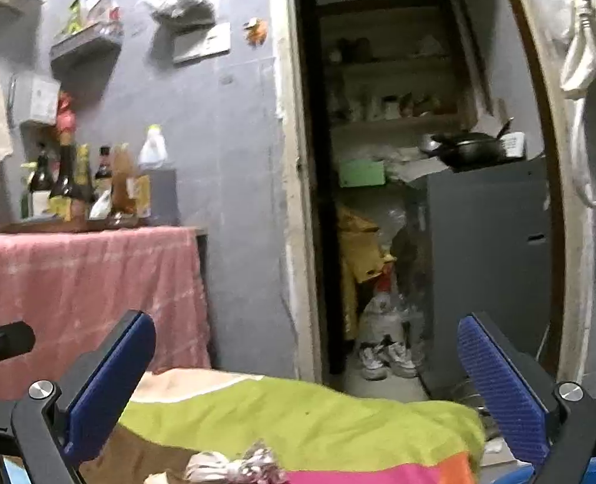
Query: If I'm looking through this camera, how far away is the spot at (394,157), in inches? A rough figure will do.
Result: 78 inches
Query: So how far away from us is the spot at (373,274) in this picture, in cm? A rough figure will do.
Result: 172 centimetres
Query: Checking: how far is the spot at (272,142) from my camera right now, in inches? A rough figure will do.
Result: 33 inches
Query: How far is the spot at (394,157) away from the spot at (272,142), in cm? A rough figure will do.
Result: 133 centimetres
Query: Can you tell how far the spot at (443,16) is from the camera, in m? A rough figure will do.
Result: 1.78 metres
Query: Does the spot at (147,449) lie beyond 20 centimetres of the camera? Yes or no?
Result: Yes
